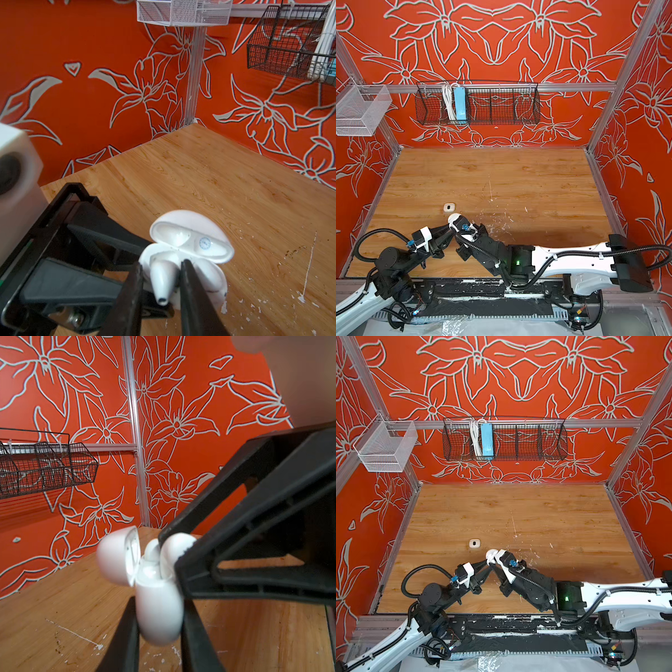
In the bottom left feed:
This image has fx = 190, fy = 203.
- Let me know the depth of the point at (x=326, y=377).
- 8.2 cm
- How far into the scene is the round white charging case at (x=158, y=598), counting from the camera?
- 7.3 cm
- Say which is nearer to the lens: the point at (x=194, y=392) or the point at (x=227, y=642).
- the point at (x=227, y=642)
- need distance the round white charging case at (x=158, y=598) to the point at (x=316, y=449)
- 7.7 cm
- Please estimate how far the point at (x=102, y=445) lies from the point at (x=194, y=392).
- 43.8 cm
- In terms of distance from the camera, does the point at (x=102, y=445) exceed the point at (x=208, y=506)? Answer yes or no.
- yes
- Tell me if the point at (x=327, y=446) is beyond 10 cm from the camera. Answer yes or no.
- no
